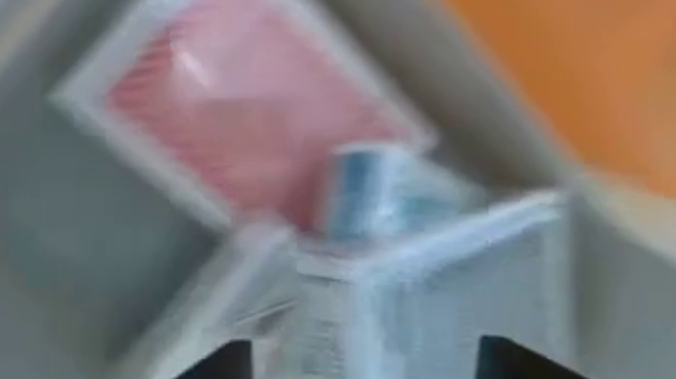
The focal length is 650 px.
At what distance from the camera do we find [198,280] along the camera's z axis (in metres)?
0.191

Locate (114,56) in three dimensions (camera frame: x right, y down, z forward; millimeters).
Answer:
(-56, -33, 161)

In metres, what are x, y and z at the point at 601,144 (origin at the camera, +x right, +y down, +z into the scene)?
(0.098, -0.016, 0.250)

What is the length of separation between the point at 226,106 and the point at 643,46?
0.161 metres

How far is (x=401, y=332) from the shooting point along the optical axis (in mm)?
140

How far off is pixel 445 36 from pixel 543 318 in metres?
0.084

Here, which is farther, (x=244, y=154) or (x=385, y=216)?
(x=244, y=154)

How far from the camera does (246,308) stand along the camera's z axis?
157 mm

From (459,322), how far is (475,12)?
0.112 metres

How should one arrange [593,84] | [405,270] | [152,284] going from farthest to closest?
1. [593,84]
2. [152,284]
3. [405,270]

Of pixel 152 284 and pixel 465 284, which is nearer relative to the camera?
pixel 465 284

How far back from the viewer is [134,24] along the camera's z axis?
0.162m

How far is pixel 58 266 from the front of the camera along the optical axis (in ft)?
0.580

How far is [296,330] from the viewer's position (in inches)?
5.93

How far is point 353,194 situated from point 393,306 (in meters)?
0.031

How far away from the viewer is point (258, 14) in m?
0.173

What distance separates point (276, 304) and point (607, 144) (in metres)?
0.157

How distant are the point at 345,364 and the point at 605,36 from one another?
0.164 metres

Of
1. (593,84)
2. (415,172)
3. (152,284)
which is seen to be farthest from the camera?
(593,84)

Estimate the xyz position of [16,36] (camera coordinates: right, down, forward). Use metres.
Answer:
(-0.080, -0.038, 0.160)

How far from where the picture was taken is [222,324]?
0.157 meters

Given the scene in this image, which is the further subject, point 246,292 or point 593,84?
point 593,84

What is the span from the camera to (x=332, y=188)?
163 mm
